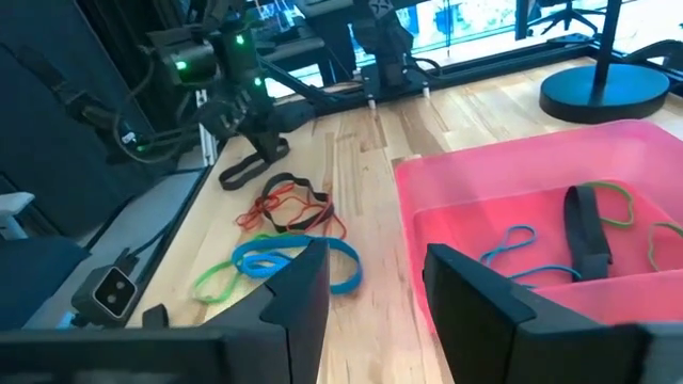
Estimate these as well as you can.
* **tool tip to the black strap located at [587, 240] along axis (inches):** 6.7
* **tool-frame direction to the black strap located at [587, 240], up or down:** down
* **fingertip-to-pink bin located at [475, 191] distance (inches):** 12.5
